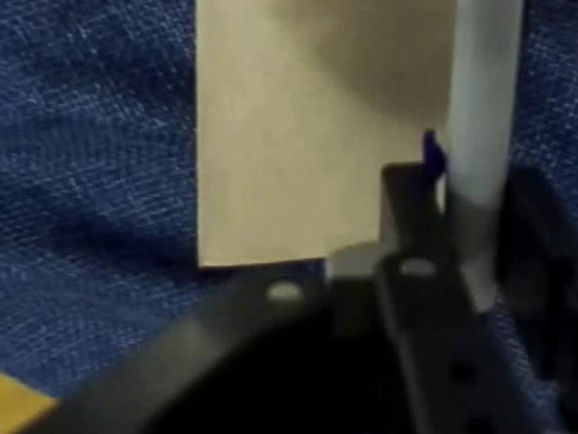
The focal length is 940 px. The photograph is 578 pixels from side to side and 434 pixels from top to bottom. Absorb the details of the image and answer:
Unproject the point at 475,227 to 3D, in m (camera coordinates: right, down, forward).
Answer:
(0.032, 0.002, 0.164)

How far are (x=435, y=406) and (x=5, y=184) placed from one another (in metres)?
0.269

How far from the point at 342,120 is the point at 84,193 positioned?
0.316 ft

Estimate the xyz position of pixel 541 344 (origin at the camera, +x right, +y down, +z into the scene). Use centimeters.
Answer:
(3.8, 1.9, 14.3)

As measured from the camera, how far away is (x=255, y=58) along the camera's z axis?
0.966 feet

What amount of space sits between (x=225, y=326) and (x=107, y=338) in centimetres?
26.3

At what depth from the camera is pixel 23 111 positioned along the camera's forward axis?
0.316 meters

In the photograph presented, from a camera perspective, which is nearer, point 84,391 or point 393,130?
point 84,391

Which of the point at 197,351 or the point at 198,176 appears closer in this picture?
the point at 197,351

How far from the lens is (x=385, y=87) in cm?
30.2

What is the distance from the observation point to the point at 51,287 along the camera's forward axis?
0.351 metres

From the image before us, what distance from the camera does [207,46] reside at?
292mm

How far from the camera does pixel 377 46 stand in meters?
0.295

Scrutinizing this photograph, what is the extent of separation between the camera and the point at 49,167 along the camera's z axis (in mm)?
329

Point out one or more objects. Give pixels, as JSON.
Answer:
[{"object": "violet fleck", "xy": [434, 160]}]

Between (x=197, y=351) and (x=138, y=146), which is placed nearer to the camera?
(x=197, y=351)

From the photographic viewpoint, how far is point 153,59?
1.028 feet
